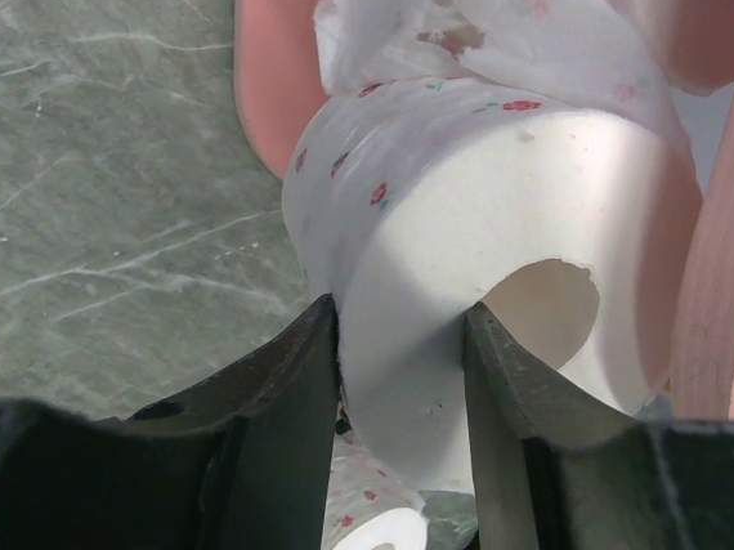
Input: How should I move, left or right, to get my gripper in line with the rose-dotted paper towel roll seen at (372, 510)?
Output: Looks like left.
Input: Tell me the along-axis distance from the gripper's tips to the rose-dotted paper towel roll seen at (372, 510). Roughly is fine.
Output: The rose-dotted paper towel roll seen at (372, 510) is 4 cm ahead.
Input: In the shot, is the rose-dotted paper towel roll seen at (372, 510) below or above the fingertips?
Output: In the shot, the rose-dotted paper towel roll seen at (372, 510) is below the fingertips.
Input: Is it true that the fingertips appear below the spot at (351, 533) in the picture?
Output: No.
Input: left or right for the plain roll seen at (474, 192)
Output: That's right.
